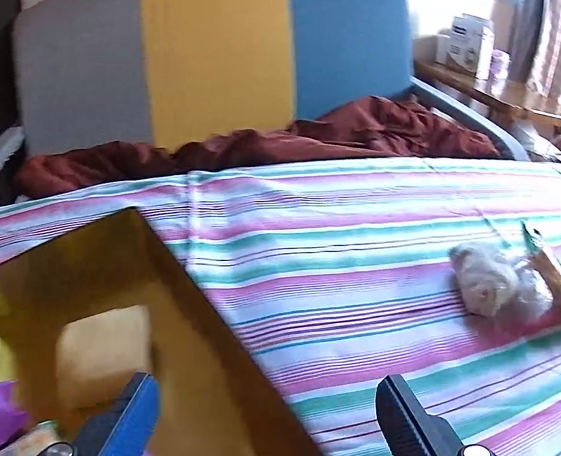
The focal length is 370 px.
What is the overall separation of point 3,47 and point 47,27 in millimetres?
189

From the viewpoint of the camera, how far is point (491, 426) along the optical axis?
0.664 ft

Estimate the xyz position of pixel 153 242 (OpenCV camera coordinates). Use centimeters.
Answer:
(-10.7, 1.1, 30.0)

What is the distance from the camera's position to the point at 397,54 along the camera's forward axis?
989mm

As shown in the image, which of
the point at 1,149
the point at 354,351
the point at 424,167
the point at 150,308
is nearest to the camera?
the point at 354,351

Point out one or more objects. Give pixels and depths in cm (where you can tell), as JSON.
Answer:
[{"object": "striped bed cover", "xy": [389, 232], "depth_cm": 38.6}, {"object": "gold box", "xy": [209, 340]}, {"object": "maroon cloth", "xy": [257, 142], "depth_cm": 50.4}]

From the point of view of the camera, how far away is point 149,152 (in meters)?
0.55

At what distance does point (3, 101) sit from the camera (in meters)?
0.82

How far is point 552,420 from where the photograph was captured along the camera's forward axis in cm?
20.0

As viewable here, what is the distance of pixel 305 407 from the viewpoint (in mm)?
221

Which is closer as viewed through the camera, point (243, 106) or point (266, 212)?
point (266, 212)

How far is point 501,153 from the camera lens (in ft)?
2.40

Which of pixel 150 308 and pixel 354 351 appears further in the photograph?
pixel 150 308

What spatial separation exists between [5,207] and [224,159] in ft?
1.12

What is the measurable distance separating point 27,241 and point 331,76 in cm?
86.9

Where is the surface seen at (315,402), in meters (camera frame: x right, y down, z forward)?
(0.024, 0.115, 0.224)

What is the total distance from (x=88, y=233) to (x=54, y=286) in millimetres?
65

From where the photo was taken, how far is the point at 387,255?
0.35 m
